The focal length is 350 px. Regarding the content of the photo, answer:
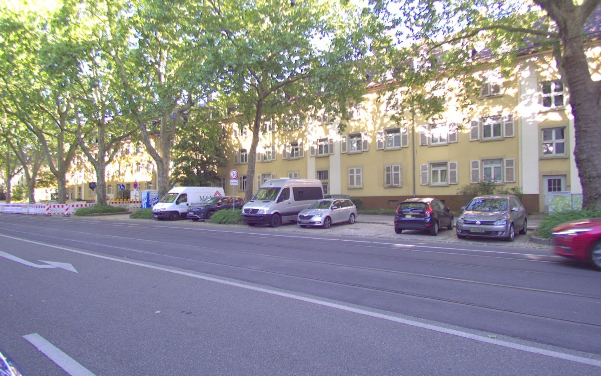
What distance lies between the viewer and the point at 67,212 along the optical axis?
32.1 m

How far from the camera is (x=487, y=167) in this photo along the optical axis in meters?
24.8

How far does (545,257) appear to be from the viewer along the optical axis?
8.22 meters

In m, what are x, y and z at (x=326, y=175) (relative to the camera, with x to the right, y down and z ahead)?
(2.37, -1.07, 32.42)

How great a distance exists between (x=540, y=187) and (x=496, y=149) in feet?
11.4

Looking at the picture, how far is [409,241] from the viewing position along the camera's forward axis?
12137mm

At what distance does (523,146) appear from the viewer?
23264mm

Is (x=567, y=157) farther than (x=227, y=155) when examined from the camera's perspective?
No

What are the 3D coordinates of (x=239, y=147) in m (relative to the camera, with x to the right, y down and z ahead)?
(-6.78, -4.42, 38.89)

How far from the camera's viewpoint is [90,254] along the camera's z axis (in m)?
9.11

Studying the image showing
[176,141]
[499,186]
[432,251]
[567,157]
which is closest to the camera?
[432,251]

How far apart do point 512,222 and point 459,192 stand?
1396cm

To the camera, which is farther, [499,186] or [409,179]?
[409,179]

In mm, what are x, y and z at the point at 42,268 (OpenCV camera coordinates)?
(-5435, 1654, 7132)

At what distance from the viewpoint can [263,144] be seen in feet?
121

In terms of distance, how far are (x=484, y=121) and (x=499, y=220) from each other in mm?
15517

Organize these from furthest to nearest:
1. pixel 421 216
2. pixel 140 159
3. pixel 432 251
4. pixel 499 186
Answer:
pixel 140 159, pixel 499 186, pixel 421 216, pixel 432 251

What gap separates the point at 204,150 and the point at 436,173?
23.4 metres

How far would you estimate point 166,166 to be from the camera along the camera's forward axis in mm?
27755

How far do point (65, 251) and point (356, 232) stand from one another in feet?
36.9

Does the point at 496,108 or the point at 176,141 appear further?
the point at 176,141

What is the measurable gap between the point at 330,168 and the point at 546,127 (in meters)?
15.7

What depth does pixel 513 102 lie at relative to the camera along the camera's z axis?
23.8 meters
